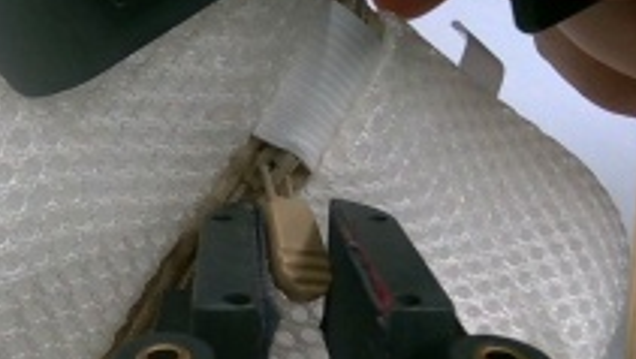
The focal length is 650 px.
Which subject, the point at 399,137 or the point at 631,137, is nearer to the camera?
the point at 399,137

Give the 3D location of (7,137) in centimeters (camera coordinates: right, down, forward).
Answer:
(-5.9, -0.8, 11.8)

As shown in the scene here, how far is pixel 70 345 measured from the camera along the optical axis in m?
0.13

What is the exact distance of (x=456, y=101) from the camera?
15.2 centimetres

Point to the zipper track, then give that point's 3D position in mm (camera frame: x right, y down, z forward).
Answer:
(173,273), at (-31, 20, 137)

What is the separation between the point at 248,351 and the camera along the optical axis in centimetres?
7.5

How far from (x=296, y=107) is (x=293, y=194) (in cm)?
1.8

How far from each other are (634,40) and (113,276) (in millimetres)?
109

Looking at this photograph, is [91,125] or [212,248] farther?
[91,125]

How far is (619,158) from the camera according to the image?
33.0cm

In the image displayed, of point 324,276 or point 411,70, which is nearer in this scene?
point 324,276

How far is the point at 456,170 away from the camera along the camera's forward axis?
0.15 m

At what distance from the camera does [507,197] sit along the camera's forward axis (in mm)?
156

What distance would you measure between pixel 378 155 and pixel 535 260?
4.6 cm

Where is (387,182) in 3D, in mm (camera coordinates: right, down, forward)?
(14, 1, 142)

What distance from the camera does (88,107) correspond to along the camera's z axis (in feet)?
0.40

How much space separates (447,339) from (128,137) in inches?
3.07

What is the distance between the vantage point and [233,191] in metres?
0.14
